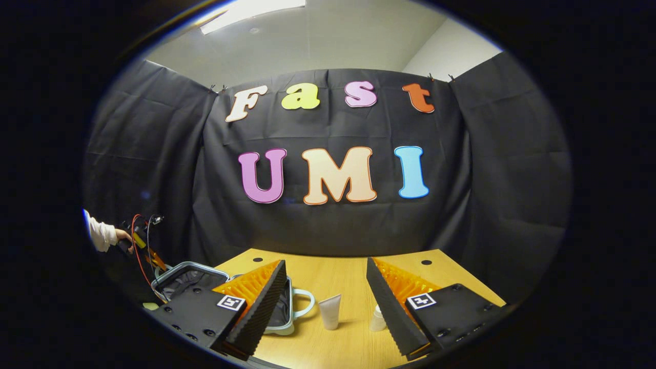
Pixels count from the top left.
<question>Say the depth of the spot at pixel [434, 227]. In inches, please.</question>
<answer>31.2</answer>
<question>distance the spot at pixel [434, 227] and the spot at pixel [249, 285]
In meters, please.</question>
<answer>0.993</answer>
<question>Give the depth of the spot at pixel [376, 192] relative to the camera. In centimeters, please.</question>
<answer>83.2</answer>
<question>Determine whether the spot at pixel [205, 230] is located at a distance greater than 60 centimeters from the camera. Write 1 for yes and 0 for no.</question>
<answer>1</answer>
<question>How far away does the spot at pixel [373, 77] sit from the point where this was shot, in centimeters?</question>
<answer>86.9</answer>
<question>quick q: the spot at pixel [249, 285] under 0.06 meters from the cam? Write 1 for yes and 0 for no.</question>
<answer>0</answer>
